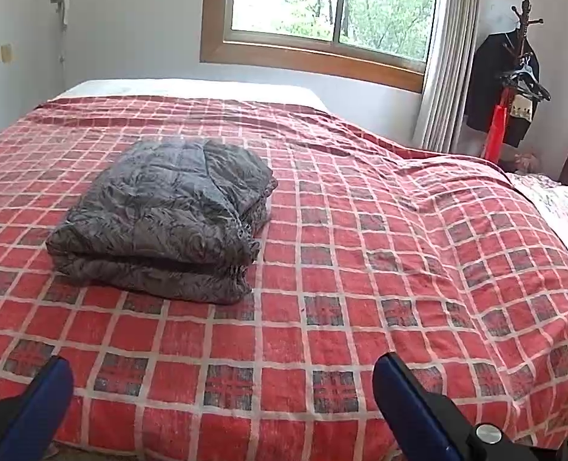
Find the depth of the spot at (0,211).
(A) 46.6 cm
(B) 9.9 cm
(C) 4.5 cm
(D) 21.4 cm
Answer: (A)
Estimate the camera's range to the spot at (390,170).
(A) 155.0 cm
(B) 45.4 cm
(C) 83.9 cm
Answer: (C)
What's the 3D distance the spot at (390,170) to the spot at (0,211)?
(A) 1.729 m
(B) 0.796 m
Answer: (B)
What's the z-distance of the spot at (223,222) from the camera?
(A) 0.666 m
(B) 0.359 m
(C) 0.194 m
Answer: (B)
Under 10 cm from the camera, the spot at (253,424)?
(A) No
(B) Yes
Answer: (A)
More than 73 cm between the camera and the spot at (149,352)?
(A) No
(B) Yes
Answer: (A)
